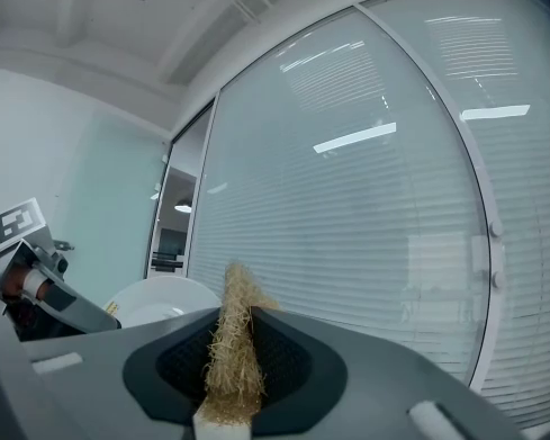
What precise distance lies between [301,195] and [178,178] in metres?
2.16

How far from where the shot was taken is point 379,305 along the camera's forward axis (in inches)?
13.35

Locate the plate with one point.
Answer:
(161, 301)

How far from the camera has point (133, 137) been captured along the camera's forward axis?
123.8 centimetres

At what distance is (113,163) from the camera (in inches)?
42.54

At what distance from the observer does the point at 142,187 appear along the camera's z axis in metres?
1.32

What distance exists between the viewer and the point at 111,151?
106.5 centimetres

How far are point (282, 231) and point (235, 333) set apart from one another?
0.46 metres

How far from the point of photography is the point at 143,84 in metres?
1.40

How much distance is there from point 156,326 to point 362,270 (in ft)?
1.38

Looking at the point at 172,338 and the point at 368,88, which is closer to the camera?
the point at 172,338

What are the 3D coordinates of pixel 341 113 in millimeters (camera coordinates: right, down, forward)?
(224, -341, 497)

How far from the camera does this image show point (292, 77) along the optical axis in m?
0.66

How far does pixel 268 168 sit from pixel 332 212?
300 mm

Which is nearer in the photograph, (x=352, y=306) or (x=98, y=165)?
(x=352, y=306)

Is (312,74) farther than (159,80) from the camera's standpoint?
No

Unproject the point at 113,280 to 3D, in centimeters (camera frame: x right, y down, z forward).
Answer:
(-139.0, 53.9, 101.7)

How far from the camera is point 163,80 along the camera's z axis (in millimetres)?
1615
